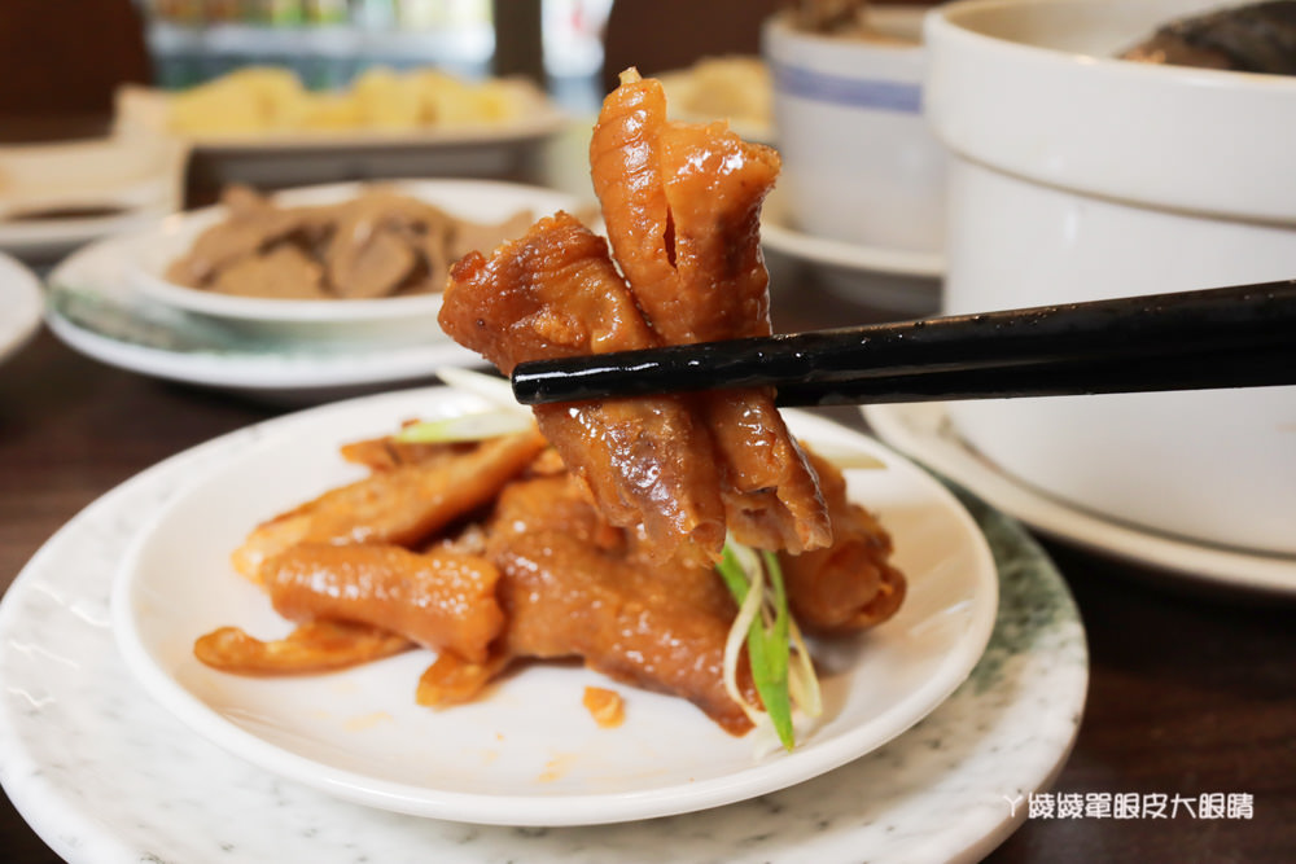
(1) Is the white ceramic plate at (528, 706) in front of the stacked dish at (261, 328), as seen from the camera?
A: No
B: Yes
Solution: B: Yes
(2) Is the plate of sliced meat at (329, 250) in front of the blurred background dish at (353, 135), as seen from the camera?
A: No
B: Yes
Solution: B: Yes
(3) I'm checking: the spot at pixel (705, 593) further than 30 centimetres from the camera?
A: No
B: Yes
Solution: B: Yes
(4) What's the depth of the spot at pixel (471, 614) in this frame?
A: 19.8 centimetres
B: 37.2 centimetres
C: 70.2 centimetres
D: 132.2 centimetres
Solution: B: 37.2 centimetres
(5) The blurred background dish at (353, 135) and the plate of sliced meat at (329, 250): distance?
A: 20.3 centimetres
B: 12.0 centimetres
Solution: A: 20.3 centimetres
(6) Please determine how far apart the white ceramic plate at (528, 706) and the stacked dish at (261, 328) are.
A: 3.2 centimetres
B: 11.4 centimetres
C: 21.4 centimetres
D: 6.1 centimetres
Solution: C: 21.4 centimetres
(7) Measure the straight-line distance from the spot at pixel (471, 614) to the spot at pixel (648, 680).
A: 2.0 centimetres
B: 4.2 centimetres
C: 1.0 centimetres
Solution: B: 4.2 centimetres
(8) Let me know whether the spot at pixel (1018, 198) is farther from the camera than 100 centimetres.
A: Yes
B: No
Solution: B: No
